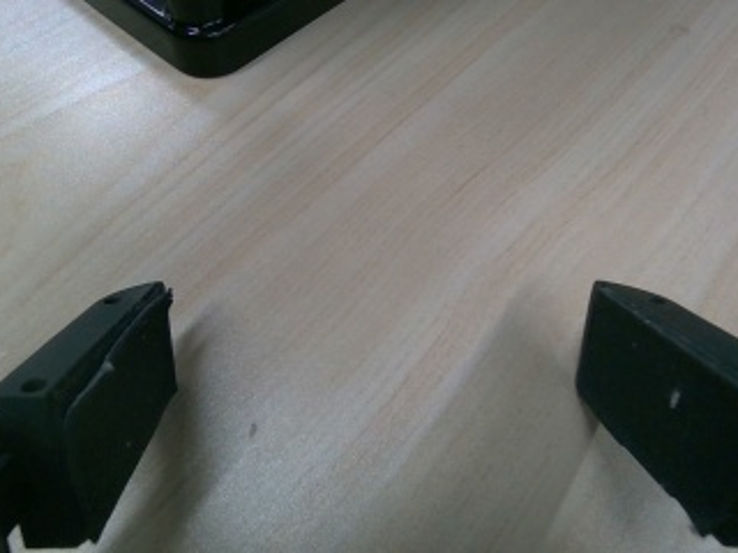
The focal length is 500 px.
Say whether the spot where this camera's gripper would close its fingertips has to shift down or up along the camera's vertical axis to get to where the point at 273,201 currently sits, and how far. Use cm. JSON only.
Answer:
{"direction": "up", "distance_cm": 2.6}

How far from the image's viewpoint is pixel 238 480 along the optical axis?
0.092 m

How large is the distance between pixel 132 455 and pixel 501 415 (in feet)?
0.227

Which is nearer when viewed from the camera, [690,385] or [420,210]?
[690,385]

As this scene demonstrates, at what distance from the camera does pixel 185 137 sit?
130 millimetres

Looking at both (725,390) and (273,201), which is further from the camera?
(273,201)

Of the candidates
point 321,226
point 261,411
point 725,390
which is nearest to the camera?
point 725,390

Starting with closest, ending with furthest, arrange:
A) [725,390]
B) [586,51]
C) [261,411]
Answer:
[725,390]
[261,411]
[586,51]

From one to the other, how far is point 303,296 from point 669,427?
0.071m

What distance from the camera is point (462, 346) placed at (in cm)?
10.9

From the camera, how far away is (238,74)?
143 mm

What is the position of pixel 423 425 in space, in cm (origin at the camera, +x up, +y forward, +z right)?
(-3.0, 10.1, 1.1)

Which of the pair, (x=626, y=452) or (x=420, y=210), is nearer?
(x=626, y=452)

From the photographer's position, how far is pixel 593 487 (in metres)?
0.098

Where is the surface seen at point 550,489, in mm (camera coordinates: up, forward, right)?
(-40, 97, 34)

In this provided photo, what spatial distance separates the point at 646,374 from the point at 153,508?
8.7 centimetres

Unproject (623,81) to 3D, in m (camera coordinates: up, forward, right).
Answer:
(0.057, 0.153, 0.074)

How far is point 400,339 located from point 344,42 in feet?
0.318

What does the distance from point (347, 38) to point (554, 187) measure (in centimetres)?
7.7

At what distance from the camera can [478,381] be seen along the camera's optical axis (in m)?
0.106

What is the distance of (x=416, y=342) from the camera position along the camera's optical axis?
10.9 cm

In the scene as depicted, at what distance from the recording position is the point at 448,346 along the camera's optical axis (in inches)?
4.29

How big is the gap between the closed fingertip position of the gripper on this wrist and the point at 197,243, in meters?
0.044

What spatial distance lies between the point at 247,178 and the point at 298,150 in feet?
0.051

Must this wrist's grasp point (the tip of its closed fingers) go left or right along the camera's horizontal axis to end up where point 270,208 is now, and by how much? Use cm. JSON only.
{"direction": "left", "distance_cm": 2.4}

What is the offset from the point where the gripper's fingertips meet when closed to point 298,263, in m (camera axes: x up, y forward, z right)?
(0.011, 0.001, -0.017)

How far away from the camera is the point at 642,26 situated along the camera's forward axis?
166 millimetres
